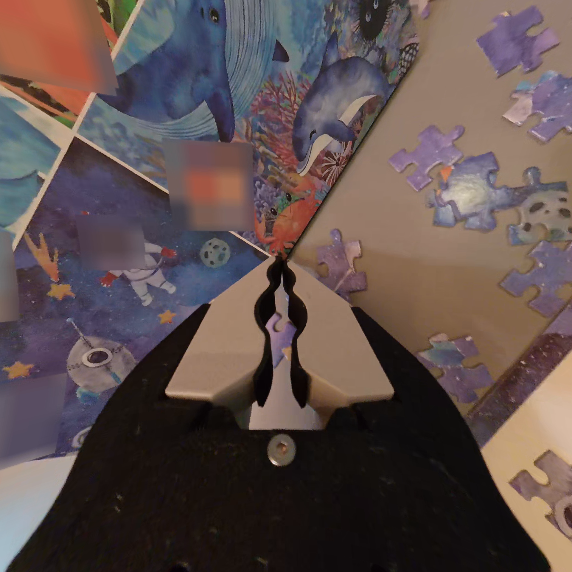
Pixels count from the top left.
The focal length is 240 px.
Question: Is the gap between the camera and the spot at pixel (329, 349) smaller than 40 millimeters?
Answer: No.

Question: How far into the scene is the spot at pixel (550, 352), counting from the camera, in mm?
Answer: 122 millimeters.

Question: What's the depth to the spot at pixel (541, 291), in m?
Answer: 0.125 meters.

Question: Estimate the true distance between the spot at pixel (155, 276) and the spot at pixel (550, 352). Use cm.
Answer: 20.6 centimeters.

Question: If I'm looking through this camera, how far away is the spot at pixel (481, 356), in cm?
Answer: 13.0 centimeters.

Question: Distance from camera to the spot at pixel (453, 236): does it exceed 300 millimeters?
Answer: No.

